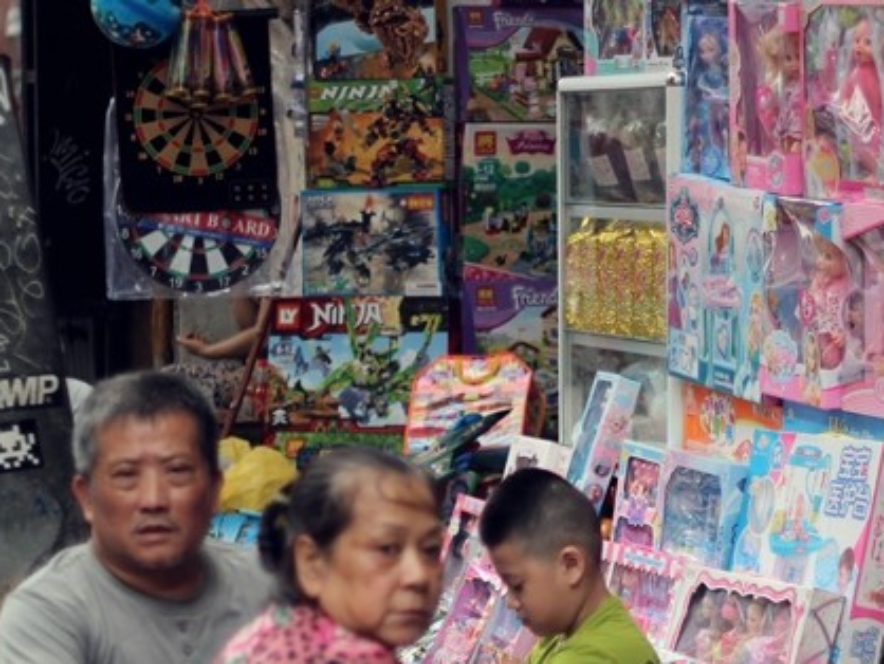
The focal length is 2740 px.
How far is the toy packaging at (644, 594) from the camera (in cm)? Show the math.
Opposite edges: (654, 549), (655, 646)
Real span ≈ 26.6 cm
Span in the image = √((655 − 654)² + (646 − 549)²) = 97 px
Distance = focal length × real span / span in the image = 2740 × 26.6 / 97 = 751.4 cm
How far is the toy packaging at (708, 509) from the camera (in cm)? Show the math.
Opposite edges: (713, 456), (691, 559)
Real span ≈ 29.1 cm
Span in the image = √((713 − 691)² + (559 − 456)²) = 105 px
Distance = focal length × real span / span in the image = 2740 × 29.1 / 105 = 759.4 cm
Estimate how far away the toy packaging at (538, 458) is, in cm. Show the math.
Opposite edges: (507, 454), (571, 457)
Real span ≈ 19.4 cm
Span in the image = √((571 − 507)² + (457 − 454)²) = 64 px
Distance = focal length × real span / span in the image = 2740 × 19.4 / 64 = 830.6 cm
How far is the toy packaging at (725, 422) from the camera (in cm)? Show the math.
Opposite edges: (681, 406), (781, 427)
Real span ≈ 29.7 cm
Span in the image = √((781 − 681)² + (427 − 406)²) = 102 px
Distance = focal length × real span / span in the image = 2740 × 29.7 / 102 = 797.8 cm
